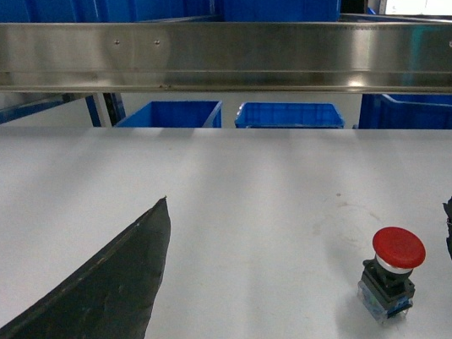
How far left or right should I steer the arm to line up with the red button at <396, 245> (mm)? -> right: 82 millimeters
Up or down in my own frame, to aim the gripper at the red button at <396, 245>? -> down
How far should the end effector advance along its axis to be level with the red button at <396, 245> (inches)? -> 4.2 inches
